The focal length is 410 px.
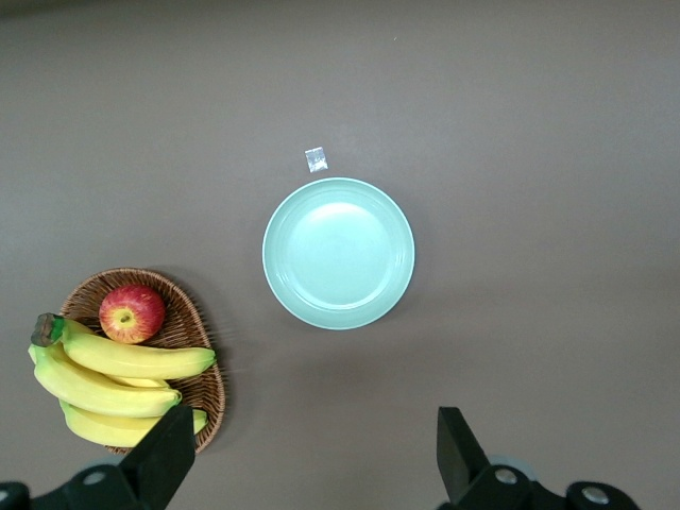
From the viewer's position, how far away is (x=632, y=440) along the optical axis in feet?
1.86

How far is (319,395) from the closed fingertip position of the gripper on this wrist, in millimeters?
433

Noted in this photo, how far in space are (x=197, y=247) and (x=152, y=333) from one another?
12.6cm

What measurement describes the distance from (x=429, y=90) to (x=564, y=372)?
1.379 ft

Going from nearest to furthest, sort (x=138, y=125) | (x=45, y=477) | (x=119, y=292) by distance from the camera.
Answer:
1. (x=119, y=292)
2. (x=138, y=125)
3. (x=45, y=477)

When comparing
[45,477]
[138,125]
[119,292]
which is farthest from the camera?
[45,477]

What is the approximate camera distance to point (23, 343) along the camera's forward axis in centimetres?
58.8

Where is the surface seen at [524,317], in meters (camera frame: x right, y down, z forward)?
(0.245, 0.078, 0.555)

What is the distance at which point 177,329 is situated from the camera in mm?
562

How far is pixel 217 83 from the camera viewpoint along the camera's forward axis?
539 mm

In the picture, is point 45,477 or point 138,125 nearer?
point 138,125

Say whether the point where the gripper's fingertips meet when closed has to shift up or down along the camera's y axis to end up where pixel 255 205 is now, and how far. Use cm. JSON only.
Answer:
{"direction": "up", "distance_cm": 13.5}

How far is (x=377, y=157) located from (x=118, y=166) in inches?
13.82

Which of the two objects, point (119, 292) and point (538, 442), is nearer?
point (119, 292)

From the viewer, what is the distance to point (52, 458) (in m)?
0.61

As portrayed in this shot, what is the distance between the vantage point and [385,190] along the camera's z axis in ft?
1.79

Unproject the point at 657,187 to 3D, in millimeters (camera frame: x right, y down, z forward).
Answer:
(408, -94, 531)

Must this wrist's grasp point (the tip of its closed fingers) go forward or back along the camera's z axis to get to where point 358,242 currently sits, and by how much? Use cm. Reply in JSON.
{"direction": "forward", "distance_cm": 38.1}

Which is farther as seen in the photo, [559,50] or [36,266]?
[36,266]

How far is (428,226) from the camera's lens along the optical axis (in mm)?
548

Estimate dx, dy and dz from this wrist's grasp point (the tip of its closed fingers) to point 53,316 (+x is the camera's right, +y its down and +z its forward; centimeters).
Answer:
(-30.6, -0.1, 28.2)

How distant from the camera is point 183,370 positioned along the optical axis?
1.706ft

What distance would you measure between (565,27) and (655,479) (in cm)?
62.2

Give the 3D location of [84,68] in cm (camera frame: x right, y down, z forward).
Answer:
(-34.5, -25.5, 54.4)

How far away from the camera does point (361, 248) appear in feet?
1.79

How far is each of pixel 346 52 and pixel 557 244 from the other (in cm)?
37.4

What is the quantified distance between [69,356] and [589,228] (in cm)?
67.7
